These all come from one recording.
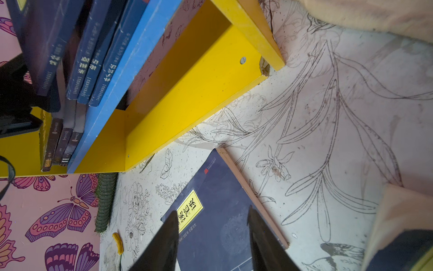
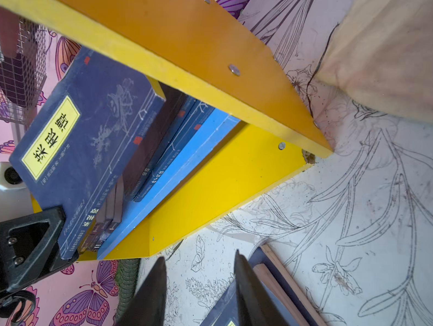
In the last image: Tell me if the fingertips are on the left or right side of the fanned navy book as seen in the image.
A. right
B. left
A
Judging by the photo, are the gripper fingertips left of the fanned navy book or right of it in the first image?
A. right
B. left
A
